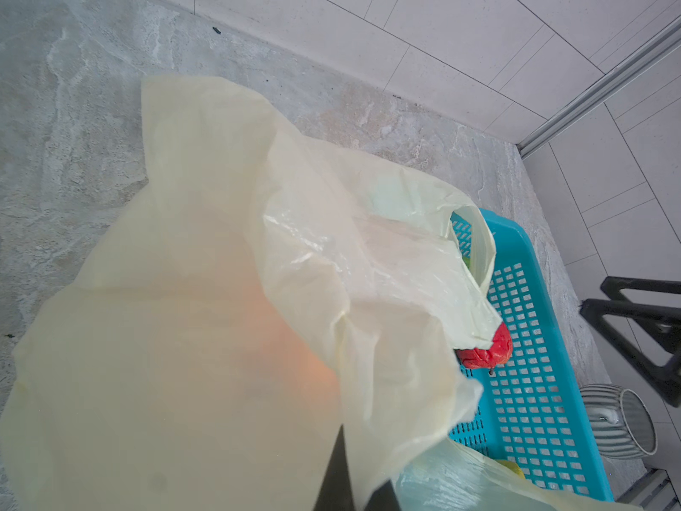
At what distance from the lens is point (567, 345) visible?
0.515 metres

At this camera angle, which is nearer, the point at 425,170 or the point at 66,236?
the point at 66,236

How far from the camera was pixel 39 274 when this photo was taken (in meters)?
0.228

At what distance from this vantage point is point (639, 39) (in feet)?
1.778

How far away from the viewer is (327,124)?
43.0 cm

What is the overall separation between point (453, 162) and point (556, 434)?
43.8cm

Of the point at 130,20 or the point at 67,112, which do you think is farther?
the point at 130,20

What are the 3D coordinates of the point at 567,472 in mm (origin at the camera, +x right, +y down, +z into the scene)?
(253, 224, 293)

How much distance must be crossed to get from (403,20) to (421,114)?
143 millimetres

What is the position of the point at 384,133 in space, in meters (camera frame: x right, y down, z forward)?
(0.075, -0.190, 0.485)

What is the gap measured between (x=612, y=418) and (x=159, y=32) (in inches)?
30.51

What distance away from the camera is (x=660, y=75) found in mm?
588

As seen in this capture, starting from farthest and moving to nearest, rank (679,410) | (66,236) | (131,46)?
(679,410), (131,46), (66,236)

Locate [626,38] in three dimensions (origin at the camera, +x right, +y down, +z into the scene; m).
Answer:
(0.547, -0.385, 0.537)

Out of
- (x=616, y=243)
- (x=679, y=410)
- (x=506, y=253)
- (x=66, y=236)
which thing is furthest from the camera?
(x=616, y=243)

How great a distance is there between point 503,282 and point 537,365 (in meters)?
0.115

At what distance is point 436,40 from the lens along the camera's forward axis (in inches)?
19.96

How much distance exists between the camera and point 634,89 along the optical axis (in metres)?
0.623

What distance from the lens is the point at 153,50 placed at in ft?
1.133

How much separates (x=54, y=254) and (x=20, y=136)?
0.342 ft

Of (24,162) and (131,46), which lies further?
(131,46)

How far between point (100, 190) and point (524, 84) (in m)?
0.748

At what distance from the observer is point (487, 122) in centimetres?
67.8
